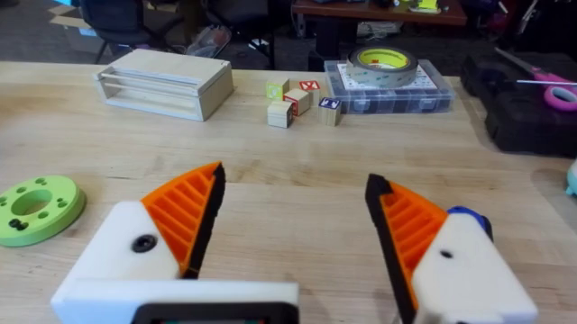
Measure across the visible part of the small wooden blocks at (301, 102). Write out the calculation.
Actual span ≈ 3.9 cm
Opposite edges: (294, 89), (306, 111)
Apparent span = √((306 − 294)² + (111 − 89)²) = 25 px
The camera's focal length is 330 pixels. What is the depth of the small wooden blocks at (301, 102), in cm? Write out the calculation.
Distance from the camera = focal length × actual span ÷ apparent span = 330 × 3.9 ÷ 25 = 51.5 cm
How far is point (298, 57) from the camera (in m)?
2.877
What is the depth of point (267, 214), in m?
0.366
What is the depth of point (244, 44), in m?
3.067
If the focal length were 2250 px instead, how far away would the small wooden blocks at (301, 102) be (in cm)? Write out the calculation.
Distance from the camera = focal length × actual span ÷ apparent span = 2250 × 3.9 ÷ 25 = 351.0 cm
